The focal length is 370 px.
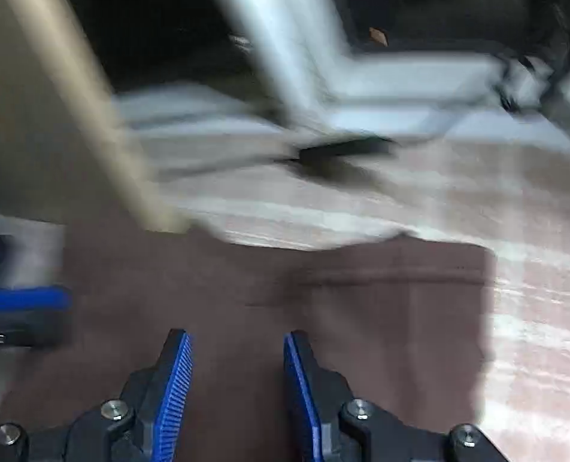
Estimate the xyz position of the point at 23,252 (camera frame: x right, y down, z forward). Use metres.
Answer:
(-0.268, 0.020, 0.312)

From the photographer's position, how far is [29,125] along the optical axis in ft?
0.640

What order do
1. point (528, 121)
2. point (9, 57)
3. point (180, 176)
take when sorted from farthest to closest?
point (180, 176) → point (528, 121) → point (9, 57)

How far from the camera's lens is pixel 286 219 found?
23.3cm

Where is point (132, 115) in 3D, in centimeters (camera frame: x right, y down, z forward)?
(-15.6, -12.3, 34.9)

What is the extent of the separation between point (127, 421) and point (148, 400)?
0.010 metres

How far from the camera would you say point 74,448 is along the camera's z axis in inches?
2.20

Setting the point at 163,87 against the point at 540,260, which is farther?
the point at 163,87

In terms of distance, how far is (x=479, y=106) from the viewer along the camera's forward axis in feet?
0.749

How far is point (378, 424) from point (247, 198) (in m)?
0.197

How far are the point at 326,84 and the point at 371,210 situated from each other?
10.5 centimetres

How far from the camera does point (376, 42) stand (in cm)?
25.5

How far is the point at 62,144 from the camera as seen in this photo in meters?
0.199

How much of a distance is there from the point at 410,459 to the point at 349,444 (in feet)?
0.050

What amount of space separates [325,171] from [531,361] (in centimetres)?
17.1

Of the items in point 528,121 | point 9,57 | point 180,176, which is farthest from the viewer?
point 180,176

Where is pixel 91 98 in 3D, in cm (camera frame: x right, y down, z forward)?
(-10.9, -7.8, 18.3)

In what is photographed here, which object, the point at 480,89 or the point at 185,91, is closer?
the point at 480,89

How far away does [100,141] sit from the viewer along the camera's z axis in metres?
0.193

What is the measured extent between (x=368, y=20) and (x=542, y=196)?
0.173m

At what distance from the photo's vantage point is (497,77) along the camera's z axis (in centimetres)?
22.8

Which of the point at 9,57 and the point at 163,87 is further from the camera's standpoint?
the point at 163,87

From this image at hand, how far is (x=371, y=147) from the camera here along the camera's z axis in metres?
0.224
